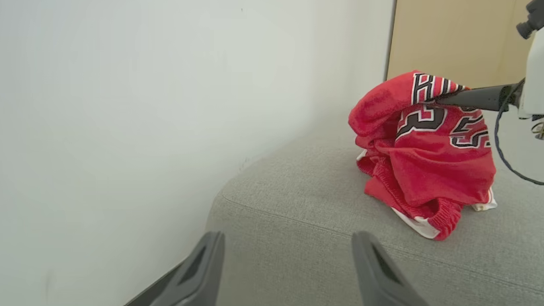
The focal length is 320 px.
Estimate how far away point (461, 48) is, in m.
1.86
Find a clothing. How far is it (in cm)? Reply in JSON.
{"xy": [427, 165], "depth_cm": 38.7}
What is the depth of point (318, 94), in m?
1.32
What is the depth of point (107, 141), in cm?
59.6
